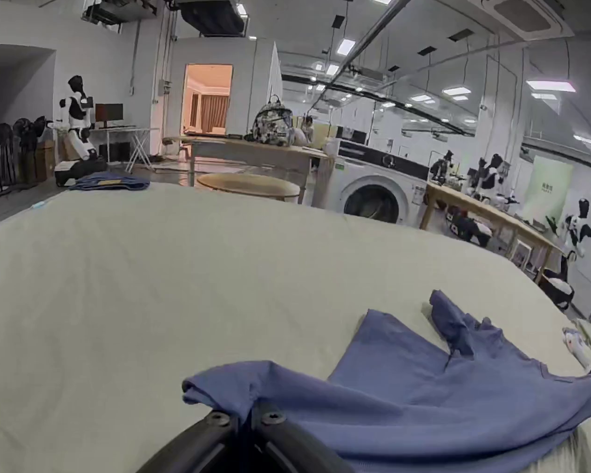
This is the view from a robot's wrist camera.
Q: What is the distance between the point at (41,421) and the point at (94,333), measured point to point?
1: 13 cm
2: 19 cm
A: 1
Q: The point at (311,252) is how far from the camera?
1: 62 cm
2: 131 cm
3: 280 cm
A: 1
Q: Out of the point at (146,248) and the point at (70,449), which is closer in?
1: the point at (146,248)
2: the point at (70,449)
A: 2
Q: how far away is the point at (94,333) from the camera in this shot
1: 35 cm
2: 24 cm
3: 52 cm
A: 2
